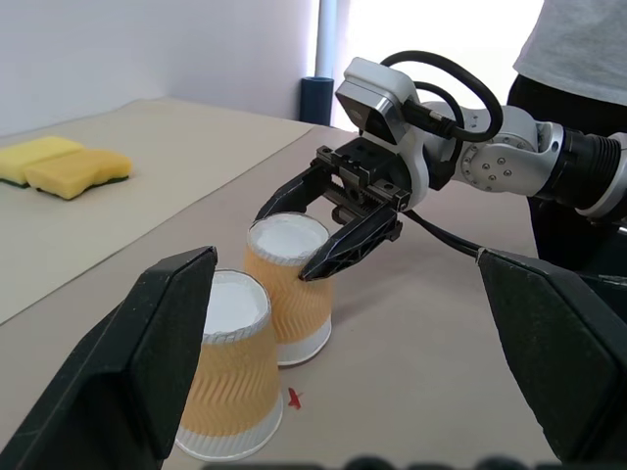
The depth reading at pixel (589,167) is 0.287 meters.
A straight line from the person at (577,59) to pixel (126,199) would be 0.903 meters long.
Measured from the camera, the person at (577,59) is 0.796 meters away.
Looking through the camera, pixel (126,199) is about 0.467 meters away.
